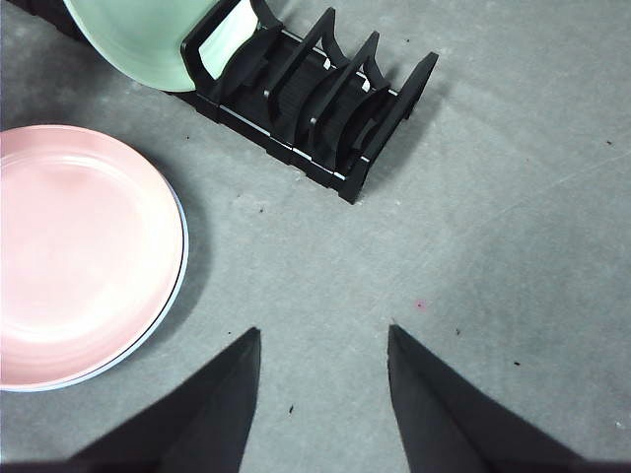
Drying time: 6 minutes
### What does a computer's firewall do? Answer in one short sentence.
A firewall filters network traffic to block unwanted connections.

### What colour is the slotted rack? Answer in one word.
Black

### Is the spot at (317,251) nearer than 30 in to the camera or not? Answer yes or no.
yes

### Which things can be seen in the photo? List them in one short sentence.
There are two plates, a slotted rack and the tips of a gripper above a grey surface.

### Between the spot at (523,135) and the pink plate at (80,256), what's the distance? Answer in a sentence.
I get 16.3 in.

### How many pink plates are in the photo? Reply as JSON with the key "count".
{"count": 1}

### Find which of the spot at (352,384) and the spot at (523,135) lies farther from the camera. Answer in a sentence.
It's the spot at (523,135).

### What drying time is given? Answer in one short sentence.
The drying time is 6 minutes.

